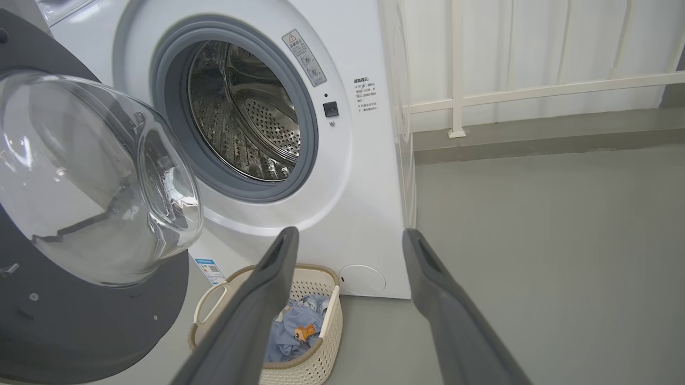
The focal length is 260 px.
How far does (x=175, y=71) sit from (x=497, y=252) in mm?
815

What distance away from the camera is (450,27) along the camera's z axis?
3.202 feet

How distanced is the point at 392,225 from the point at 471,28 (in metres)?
0.938

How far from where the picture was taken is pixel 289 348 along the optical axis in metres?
0.494

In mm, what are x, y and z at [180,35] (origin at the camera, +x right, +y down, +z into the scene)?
(-256, -255, 405)

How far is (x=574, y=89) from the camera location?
0.940 m

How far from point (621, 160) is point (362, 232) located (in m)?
1.024

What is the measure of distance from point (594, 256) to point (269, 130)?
916mm

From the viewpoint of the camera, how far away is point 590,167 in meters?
0.885

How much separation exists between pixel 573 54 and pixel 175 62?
126.6 centimetres

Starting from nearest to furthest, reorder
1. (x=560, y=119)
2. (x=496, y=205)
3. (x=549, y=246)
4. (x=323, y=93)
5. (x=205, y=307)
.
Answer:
(x=323, y=93), (x=205, y=307), (x=549, y=246), (x=496, y=205), (x=560, y=119)

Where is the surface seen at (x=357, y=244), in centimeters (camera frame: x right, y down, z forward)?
(3.2, 10.0, 52.8)

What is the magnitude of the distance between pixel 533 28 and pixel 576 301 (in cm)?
94.2

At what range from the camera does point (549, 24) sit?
0.891 m

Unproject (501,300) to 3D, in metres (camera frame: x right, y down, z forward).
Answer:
(0.340, 0.224, 0.552)

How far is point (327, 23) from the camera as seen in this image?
0.332 metres

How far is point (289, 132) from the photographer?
0.812 m

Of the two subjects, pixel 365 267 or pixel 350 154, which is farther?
pixel 365 267

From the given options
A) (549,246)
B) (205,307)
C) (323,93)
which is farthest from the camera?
(549,246)

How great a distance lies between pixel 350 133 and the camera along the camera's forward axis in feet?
1.383

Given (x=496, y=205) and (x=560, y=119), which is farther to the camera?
(x=560, y=119)

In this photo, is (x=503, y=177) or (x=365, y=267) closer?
(x=365, y=267)

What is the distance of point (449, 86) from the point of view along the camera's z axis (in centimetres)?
108.7
